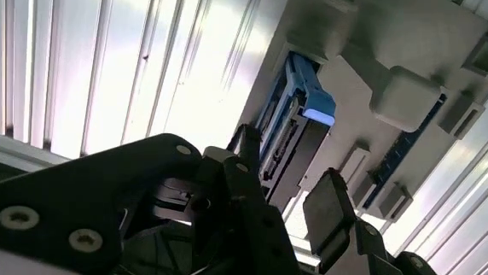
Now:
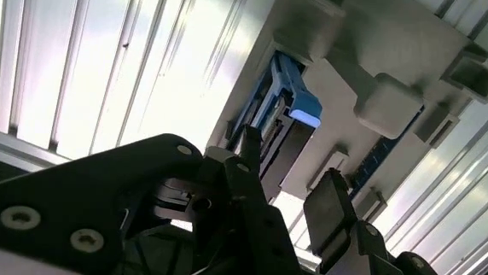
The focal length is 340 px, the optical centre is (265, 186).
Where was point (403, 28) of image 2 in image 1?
[420, 18]
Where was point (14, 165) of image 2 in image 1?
hidden
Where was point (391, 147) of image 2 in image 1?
[413, 140]
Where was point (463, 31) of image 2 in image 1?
[484, 15]
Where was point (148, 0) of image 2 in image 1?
[165, 10]
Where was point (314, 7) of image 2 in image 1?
[326, 5]
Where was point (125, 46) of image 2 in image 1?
[145, 58]
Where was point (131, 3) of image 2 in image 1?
[149, 15]
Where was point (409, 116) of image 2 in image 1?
[427, 108]
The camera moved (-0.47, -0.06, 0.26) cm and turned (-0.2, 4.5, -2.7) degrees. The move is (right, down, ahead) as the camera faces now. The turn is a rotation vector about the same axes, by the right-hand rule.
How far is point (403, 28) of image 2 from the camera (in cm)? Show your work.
In image 1: (420, 18)
Lens distortion: small
Corrected for the turn = (420, 18) rotated by (0.2, -4.5, 2.7) degrees = (396, 29)
Parallax in x = 396 - 403 = -7 px, too small to triangulate
Depth ≈ 29.6 cm
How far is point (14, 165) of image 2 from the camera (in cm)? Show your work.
In image 1: hidden, so can't triangulate
Depth ≈ 36.5 cm
